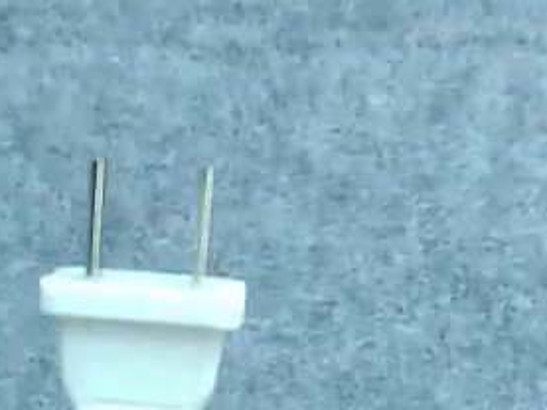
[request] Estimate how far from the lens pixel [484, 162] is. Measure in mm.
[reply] 210 mm
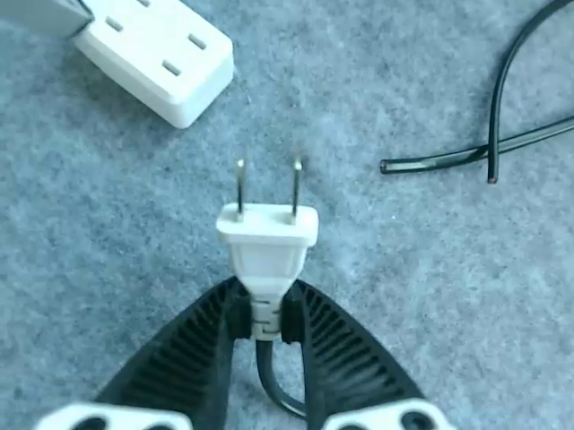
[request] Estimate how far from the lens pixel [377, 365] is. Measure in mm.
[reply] 89 mm
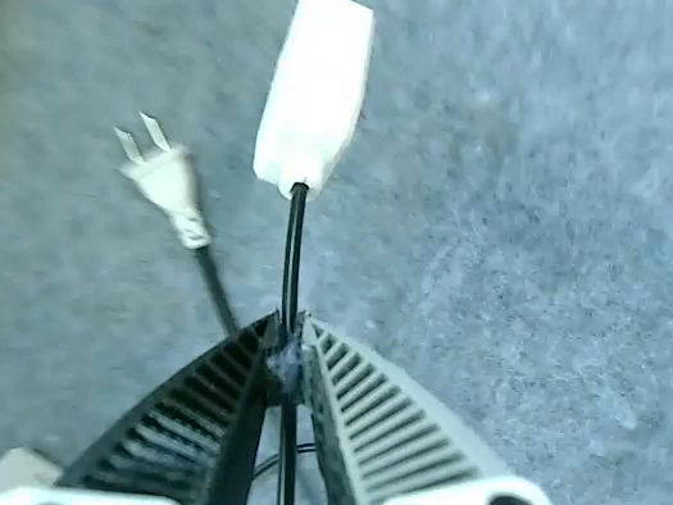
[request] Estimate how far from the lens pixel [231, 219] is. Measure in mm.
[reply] 228 mm
